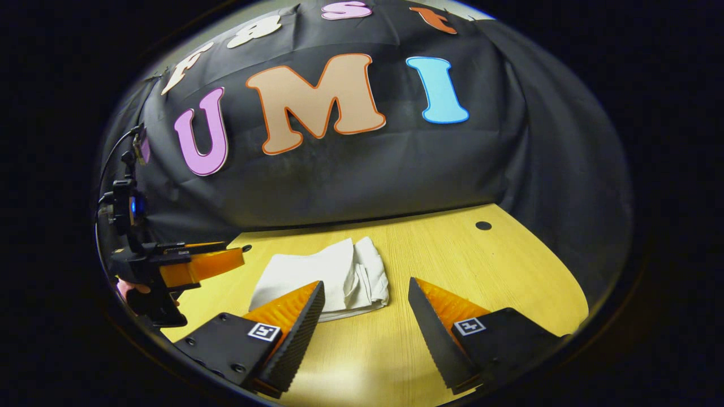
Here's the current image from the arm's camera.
Is the spot at [449, 254] farther from the camera than the spot at [394, 311], or is it the other way around? the spot at [449, 254]
What's the distance to the spot at [360, 89] from the camera position? Roughly is fine. around 407 mm
Is the camera closer to the spot at [271, 121] than to the spot at [330, 213]? yes
